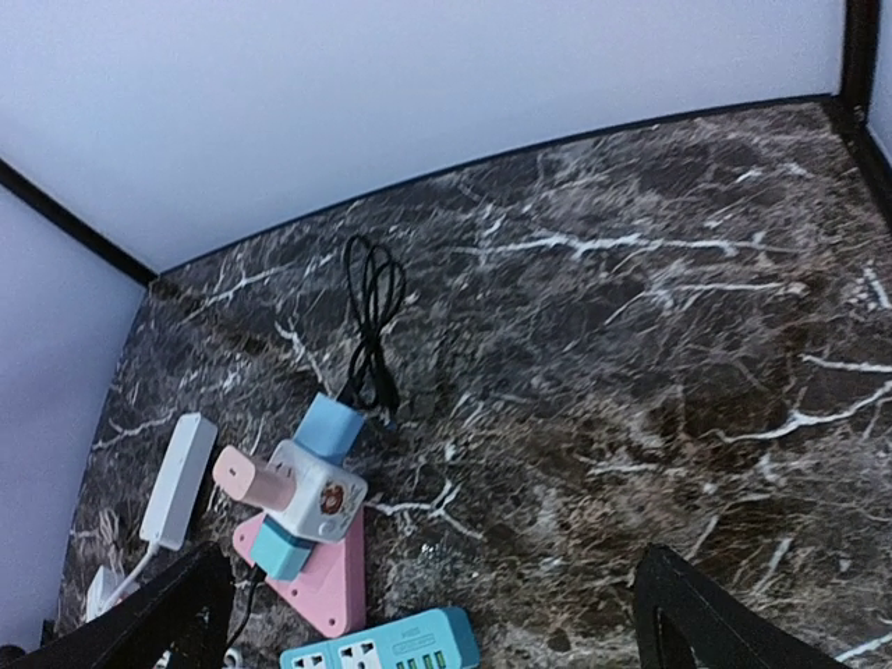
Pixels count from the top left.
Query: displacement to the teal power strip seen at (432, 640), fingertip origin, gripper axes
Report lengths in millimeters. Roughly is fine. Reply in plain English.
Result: I'd say 1mm to the left, 214mm down and 98mm forward.
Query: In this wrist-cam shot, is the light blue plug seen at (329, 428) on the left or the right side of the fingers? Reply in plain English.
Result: Left.
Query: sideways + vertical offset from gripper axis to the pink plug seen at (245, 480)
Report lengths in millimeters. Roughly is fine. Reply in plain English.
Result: The in-plane displacement from the gripper axis to the pink plug seen at (245, 480) amounts to 122mm to the left and 118mm down.
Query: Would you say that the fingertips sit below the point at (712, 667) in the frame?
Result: No.
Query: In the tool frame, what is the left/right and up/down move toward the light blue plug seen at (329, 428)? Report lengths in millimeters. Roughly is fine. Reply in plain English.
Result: To line the gripper up with the light blue plug seen at (329, 428) in its own frame, it should move 77mm to the left and 121mm down.
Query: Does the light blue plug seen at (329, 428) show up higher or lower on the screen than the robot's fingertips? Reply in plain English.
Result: The light blue plug seen at (329, 428) is higher in the picture.
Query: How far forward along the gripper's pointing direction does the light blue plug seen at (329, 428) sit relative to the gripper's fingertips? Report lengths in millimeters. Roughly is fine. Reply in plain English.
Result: 215mm from the fingertips.
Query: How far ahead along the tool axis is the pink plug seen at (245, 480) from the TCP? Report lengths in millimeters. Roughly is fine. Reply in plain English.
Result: 152mm along the approach axis.
